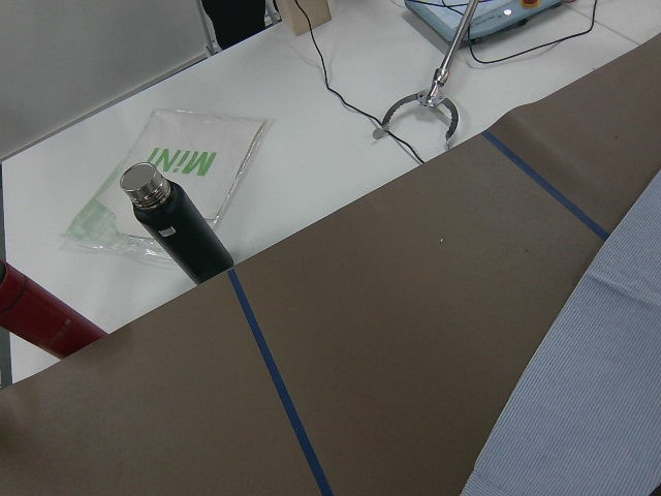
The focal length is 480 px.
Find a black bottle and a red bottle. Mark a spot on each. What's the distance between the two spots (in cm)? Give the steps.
Black bottle: at (177, 222), depth ≈ 62.0 cm
Red bottle: at (42, 321), depth ≈ 60.4 cm
Difference in the image plane ≈ 20.7 cm
Depth difference = 62.0 - 60.4 = 1.6 cm
Total distance = √(difference in the image plane² + depth difference²) = √(20.7² + 1.6²) = 20.8 cm
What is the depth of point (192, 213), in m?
0.64
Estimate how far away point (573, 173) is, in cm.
60.2
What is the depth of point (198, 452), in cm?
51.2
